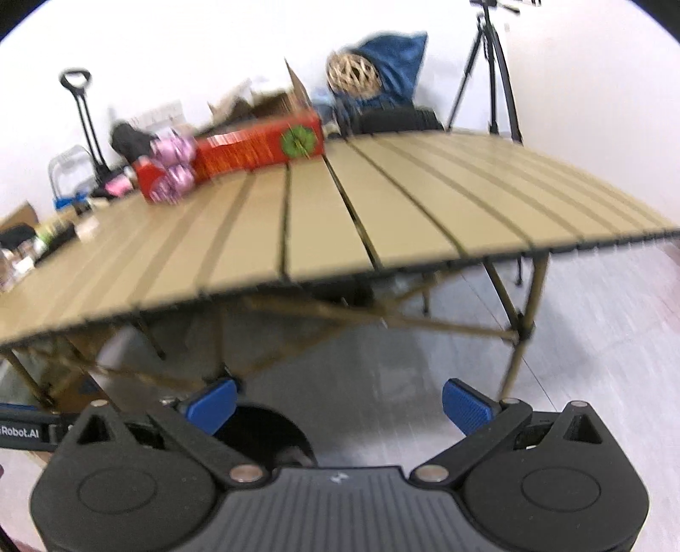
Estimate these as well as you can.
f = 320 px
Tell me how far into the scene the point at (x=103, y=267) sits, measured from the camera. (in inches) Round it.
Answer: Approximately 11 in.
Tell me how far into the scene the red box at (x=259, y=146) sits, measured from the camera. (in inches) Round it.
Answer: Approximately 18 in.
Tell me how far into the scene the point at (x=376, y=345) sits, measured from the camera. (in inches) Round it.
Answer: Approximately 32 in.
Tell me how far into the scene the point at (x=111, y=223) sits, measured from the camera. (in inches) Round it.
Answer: Approximately 17 in.
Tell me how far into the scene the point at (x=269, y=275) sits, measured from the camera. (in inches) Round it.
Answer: Approximately 8 in.
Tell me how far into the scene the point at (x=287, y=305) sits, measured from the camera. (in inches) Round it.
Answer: Approximately 12 in.
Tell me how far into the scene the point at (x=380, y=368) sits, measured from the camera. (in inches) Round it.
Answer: Approximately 30 in.
